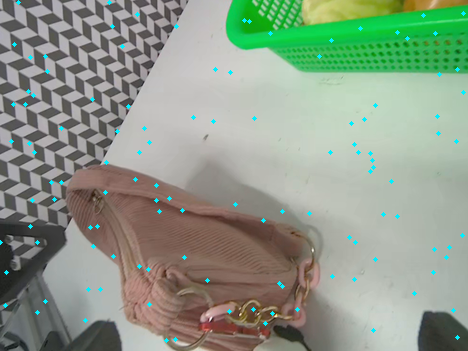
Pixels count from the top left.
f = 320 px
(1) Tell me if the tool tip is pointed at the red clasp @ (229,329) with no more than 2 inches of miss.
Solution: nope
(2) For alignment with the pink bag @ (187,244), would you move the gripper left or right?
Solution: left
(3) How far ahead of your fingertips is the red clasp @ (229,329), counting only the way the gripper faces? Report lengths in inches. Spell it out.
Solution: three inches
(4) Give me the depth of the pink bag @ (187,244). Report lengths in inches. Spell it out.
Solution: nine inches
